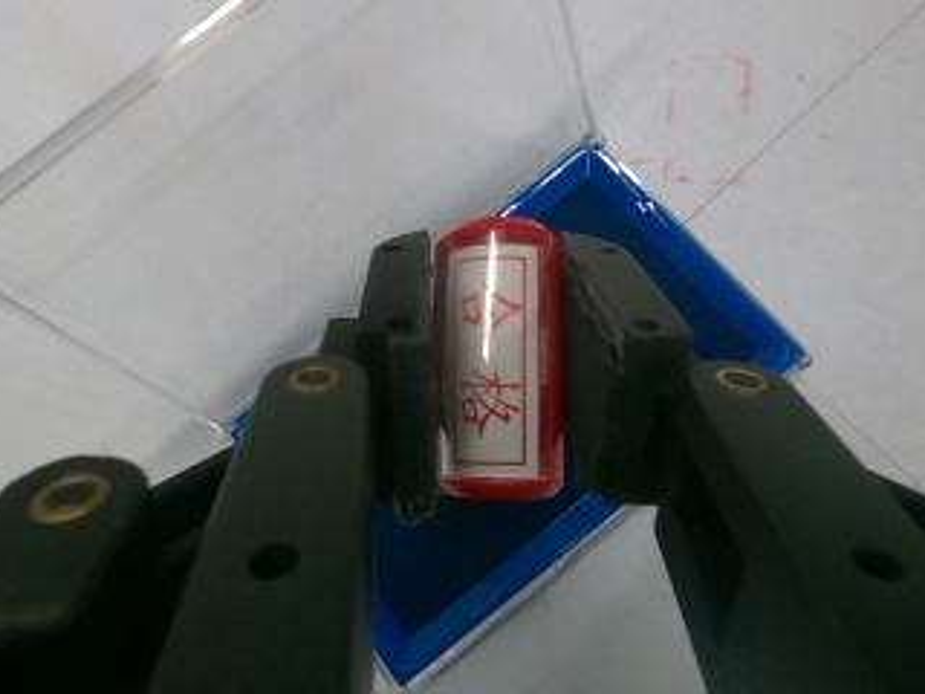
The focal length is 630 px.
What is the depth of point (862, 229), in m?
0.178
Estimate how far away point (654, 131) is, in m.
0.193
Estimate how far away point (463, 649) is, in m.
0.169
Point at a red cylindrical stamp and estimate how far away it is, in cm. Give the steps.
Pixel: (495, 255)
Edge pixels: (495, 218), (500, 498)
Apparent size = sqrt((500 - 495)^2 + (498 - 218)^2) = 280 px
Actual size: about 4.7 cm
Distance from the camera = focal length * actual size / apparent size = 630 * 4.7 / 280 = 10.6 cm
